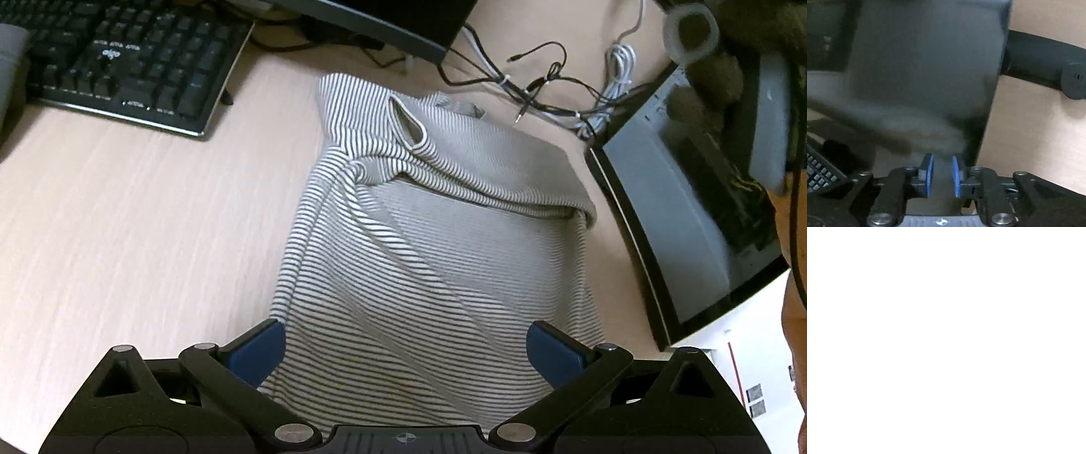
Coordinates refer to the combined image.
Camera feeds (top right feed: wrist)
(1) Is the dark monitor near (896, 56) at a shallower depth than pixel (996, 196)? (Y/N)
Solution: N
(2) please estimate depth for pixel (1077, 38)
Use mm.
Solution: 277
(3) How far away does pixel (973, 42) sit from the point where this was shot in mm?
Solution: 191
(4) What's the z-distance of pixel (879, 28) from the camera in mm?
Solution: 235
(5) Next: pixel (1078, 198) or pixel (981, 109), which is closer to the camera?
Solution: pixel (1078, 198)
(6) Pixel (958, 102) — depth in mm?
Solution: 209
